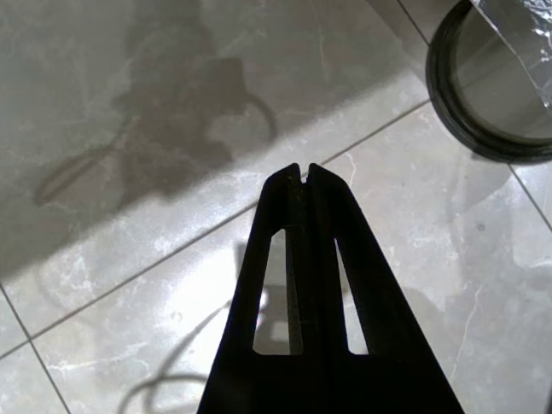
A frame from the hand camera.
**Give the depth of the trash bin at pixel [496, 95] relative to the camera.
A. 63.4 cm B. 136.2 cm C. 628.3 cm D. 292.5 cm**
A

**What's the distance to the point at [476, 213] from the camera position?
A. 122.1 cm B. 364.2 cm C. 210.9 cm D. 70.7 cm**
D

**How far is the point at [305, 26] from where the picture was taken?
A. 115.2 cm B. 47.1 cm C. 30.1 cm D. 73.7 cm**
D

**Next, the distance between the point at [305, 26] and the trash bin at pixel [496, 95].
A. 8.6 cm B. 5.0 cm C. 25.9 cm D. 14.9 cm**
C

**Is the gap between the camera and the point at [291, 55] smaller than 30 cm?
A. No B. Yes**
A

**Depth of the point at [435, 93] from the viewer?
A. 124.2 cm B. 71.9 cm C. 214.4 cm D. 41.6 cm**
B

